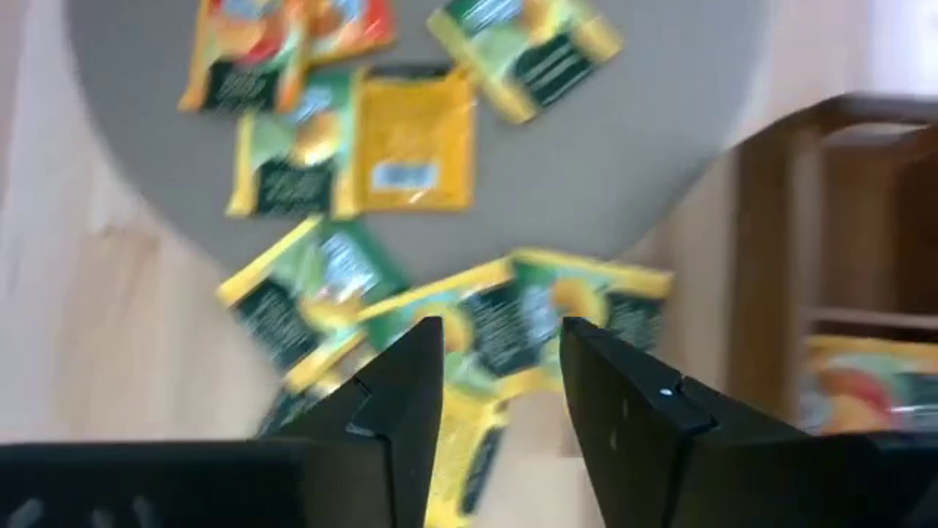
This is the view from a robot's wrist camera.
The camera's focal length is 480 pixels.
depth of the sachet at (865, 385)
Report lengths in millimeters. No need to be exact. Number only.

210

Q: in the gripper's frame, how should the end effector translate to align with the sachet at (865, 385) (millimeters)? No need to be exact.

166 right; 69 down

